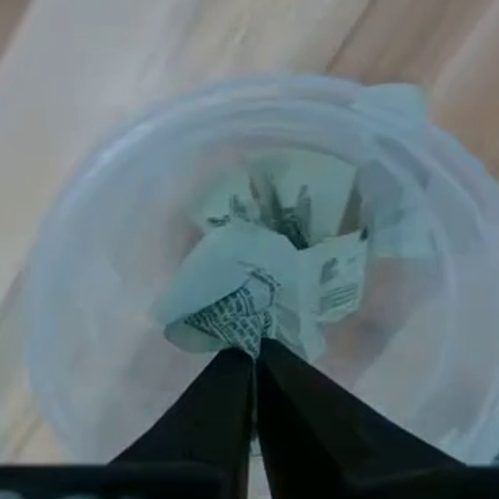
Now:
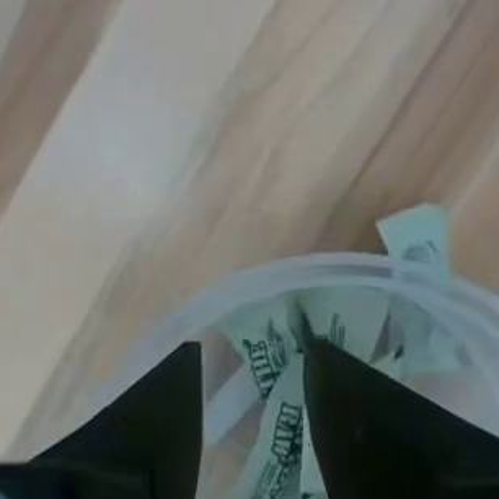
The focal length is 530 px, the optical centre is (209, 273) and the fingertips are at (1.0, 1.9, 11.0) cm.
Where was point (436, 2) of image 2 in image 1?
out of view
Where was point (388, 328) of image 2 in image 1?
[358, 204]
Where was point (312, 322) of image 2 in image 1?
[279, 193]
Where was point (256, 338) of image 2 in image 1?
[222, 214]
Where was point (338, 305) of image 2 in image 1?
[306, 177]
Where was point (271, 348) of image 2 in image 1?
[235, 218]
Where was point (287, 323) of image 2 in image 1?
[253, 192]
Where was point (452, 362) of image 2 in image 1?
[421, 249]
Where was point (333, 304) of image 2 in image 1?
[302, 176]
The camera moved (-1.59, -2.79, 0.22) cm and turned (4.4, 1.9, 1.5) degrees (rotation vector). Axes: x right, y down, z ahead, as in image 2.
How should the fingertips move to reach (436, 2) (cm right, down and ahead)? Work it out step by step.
In image 1: out of view, so can't triangulate
Estimated depth: about 17.2 cm
Right of the camera = (x - centre x) * depth / focal length = (436 - 209) * 17.2 / 530 = 7.4 cm
Down from the camera = (y - centre y) * depth / focal length = (2 - 273) * 17.2 / 530 = -8.8 cm
From the fingertips = (right, down, depth) - fingertips = (7.4, -8.8, 17.2) - (1.0, 1.9, 11.0) = (6.4, -10.7, 6.2) cm
Between the fingers? no
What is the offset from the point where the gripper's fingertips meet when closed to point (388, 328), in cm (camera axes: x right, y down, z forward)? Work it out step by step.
In image 1: (358, 204)
Lens distortion: small
Corrected for the turn = (358, 204) rotated by (-4.4, -1.9, -1.5) degrees = (337, 242)
Disparity in y = 242 - 328 = -86 px
Pixels from centre = 242 - 273 = -31 px
Depth = (focal length * move down - pixels from centre * move ahead) / disparity = (530 * (-2.79) - (-31) * 0.22) / (-86) = (-1478.7 - (-6.82)) / (-86) = -1471.88 / (-86) = 17.1 cm
Right of the camera = (x - centre x) * depth / focal length = (388 - 209) * 17.1 / 530 = 5.8 cm
Down from the camera = (y - centre y) * depth / focal length = (328 - 273) * 17.1 / 530 = 1.8 cm
From the fingertips = (right, down, depth) - fingertips = (5.8, 1.8, 17.1) - (1.0, 1.9, 11.0) = (4.8, -0.1, 6.1) cm
Between the fingers? no
